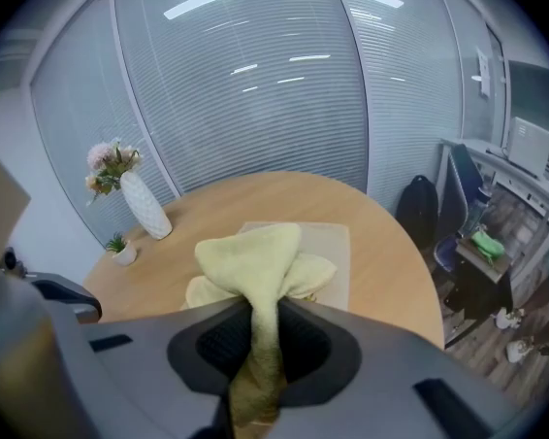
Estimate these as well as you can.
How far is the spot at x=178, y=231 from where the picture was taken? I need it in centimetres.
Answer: about 36.2 centimetres
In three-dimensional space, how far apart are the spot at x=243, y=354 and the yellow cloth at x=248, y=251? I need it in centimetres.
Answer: about 7.8 centimetres
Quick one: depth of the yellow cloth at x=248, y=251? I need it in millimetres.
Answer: about 116 millimetres
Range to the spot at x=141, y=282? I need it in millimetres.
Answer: about 227 millimetres
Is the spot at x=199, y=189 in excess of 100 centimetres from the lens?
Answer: nope
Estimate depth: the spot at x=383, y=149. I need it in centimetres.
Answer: about 70.0 centimetres
